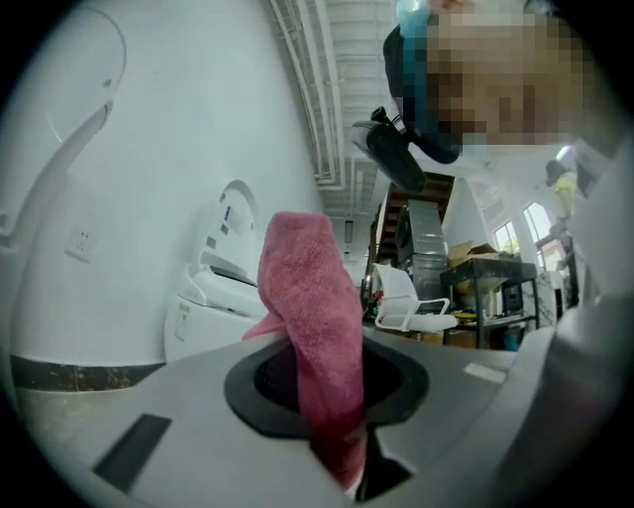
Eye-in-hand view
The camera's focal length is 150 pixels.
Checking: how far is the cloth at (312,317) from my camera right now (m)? Approximately 0.078m
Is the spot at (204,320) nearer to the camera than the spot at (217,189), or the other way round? The spot at (204,320)
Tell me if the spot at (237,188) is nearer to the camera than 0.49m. No
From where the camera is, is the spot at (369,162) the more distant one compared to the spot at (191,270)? Yes
